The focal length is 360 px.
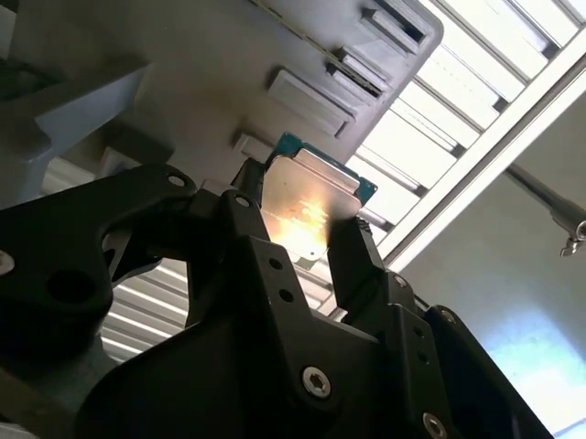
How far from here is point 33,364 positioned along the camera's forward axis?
0.189 ft

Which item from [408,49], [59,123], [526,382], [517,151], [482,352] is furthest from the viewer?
[526,382]

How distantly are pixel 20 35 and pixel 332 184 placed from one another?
217 millimetres

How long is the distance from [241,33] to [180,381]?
0.209 m

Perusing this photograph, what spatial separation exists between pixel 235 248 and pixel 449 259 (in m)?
1.441

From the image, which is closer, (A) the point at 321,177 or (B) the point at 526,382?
(A) the point at 321,177

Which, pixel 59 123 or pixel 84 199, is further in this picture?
pixel 59 123

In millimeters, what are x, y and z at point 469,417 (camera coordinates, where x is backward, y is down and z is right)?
(-89, 49, 44)

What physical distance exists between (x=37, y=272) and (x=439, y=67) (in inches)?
9.76

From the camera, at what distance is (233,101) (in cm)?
23.7

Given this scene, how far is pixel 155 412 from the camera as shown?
54 mm

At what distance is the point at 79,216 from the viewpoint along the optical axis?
7.6 cm

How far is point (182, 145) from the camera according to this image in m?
0.252

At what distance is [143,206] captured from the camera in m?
0.090

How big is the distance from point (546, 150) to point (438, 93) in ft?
3.826

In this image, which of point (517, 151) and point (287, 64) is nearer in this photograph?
point (287, 64)

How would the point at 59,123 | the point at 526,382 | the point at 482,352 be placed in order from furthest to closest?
1. the point at 526,382
2. the point at 59,123
3. the point at 482,352

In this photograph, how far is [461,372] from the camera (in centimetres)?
9.6

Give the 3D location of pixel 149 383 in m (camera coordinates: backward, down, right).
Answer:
(-0.057, 0.026, -0.023)

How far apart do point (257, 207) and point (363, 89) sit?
0.445 feet

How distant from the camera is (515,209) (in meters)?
1.271

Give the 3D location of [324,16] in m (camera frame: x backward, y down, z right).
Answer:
(-0.212, -0.120, 0.019)

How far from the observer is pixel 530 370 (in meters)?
1.776
